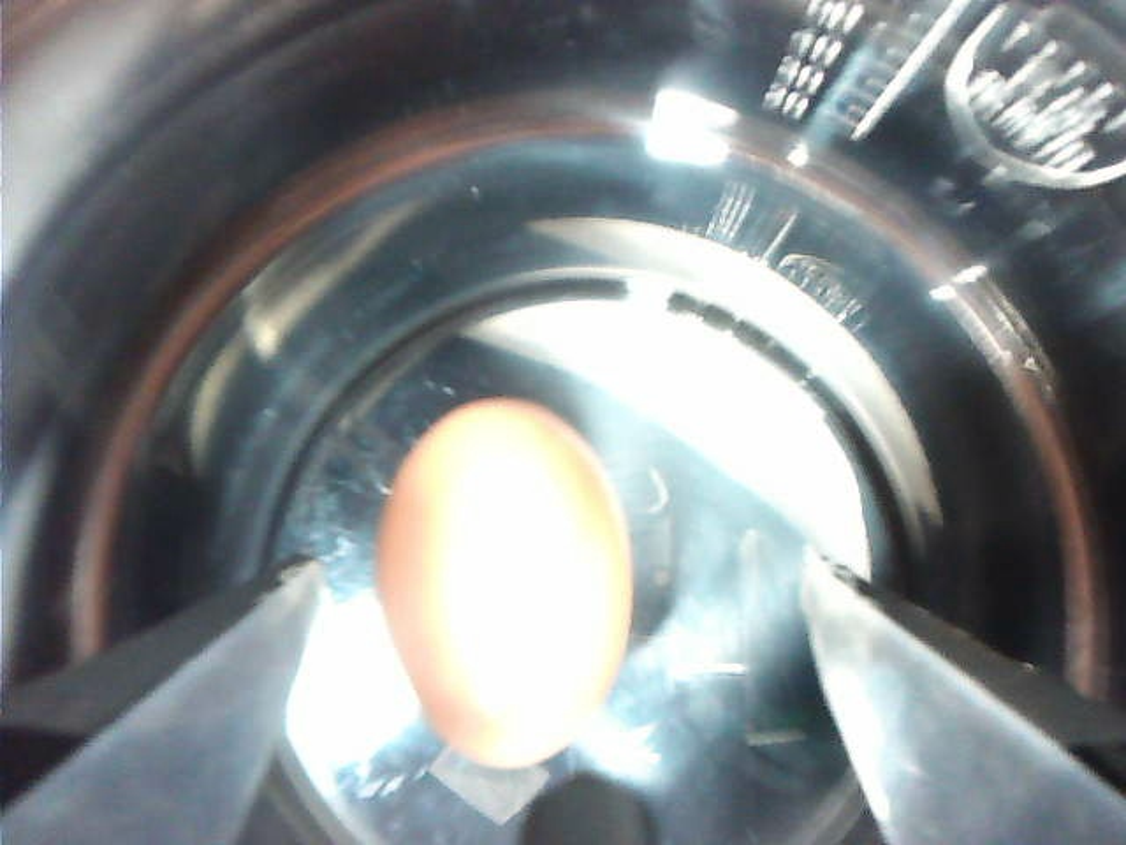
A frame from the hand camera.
Query: Tell me the width of the egg in the real world. Use meters.
Result: Best guess: 0.039 m.
Query: Longest visible extent of the egg, in meters?
Result: It comes to about 0.055 m.
Query: distance from camera to the egg, in meters?
Result: Maybe 0.112 m.
